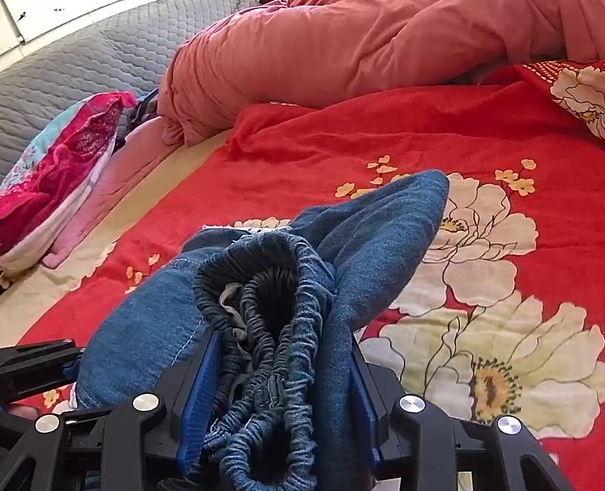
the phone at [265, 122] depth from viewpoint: not in view
depth order the spot at [78, 192] vs the spot at [133, 239] - farther: the spot at [78, 192]
depth excess of the spot at [498, 42] over the spot at [329, 331]: 20.8 cm
